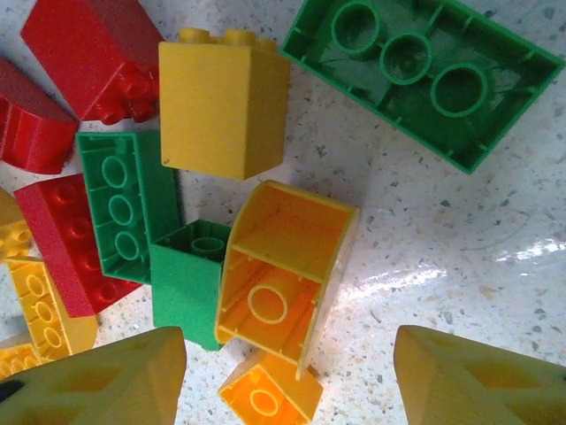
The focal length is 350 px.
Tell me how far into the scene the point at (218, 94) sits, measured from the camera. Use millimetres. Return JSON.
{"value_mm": 101}
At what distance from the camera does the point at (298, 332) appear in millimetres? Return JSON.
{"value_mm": 114}
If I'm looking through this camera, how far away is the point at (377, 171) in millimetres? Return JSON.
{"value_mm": 122}
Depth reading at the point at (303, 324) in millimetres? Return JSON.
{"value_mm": 116}
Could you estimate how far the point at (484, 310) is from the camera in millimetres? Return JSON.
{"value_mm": 121}
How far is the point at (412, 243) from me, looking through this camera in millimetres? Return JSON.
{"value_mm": 124}
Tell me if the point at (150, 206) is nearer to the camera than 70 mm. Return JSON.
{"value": false}
